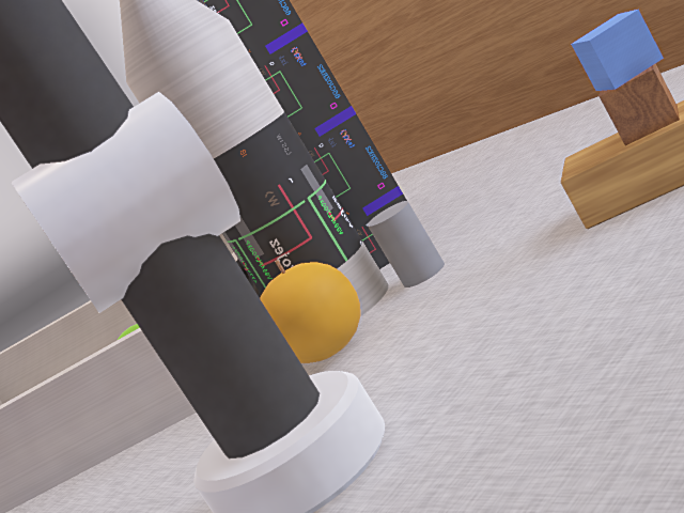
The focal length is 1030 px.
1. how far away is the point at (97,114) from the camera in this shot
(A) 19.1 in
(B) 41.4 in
A
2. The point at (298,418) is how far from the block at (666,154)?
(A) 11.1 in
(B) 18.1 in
A
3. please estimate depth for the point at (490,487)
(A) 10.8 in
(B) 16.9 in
B
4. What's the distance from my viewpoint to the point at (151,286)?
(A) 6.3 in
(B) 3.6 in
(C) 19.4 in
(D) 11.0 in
C
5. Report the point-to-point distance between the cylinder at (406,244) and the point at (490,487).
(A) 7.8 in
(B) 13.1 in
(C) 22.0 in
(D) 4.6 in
B
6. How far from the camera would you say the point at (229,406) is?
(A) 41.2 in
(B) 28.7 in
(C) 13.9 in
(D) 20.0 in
D
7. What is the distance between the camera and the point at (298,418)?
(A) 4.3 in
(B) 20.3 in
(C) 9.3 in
B
